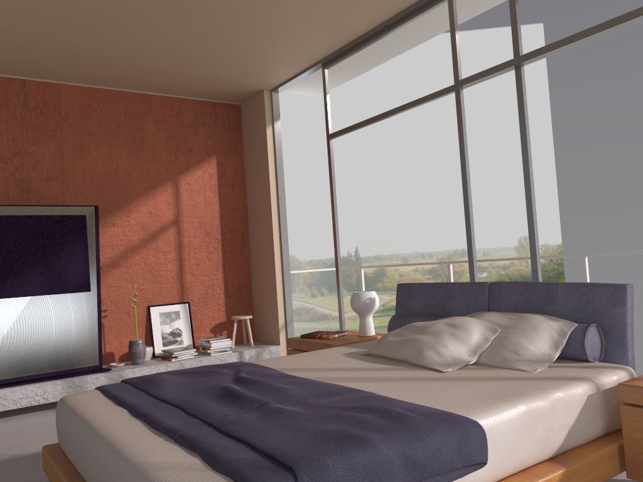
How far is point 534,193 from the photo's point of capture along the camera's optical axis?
3.70 meters

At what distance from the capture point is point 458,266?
74.4ft

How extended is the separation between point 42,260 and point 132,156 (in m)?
1.53

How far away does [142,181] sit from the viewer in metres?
6.03

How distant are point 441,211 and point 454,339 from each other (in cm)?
2040

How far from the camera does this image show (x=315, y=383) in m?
2.56

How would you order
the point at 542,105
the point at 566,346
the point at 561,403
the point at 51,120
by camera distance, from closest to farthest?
the point at 561,403
the point at 566,346
the point at 51,120
the point at 542,105

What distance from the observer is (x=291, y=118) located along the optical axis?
77.1 feet

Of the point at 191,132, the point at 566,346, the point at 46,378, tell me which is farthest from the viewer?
the point at 191,132

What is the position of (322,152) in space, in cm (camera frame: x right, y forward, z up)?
(4, 2333, 372)

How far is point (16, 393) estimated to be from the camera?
15.5 ft

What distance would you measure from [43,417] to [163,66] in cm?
337

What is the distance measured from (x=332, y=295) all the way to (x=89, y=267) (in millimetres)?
18125

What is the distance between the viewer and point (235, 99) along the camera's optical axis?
6605 mm

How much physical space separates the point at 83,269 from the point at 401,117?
19.5 m

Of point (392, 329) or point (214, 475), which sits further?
point (392, 329)

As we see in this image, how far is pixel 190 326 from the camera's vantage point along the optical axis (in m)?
6.15

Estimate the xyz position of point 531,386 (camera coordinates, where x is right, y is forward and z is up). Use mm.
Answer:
(877, 2324, -607)

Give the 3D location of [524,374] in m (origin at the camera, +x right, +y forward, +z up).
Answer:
(0.93, 2.56, -0.61)

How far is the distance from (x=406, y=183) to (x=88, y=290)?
18876 millimetres

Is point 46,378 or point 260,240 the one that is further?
point 260,240

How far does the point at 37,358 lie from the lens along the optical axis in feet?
16.1

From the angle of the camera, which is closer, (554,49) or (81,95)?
(554,49)
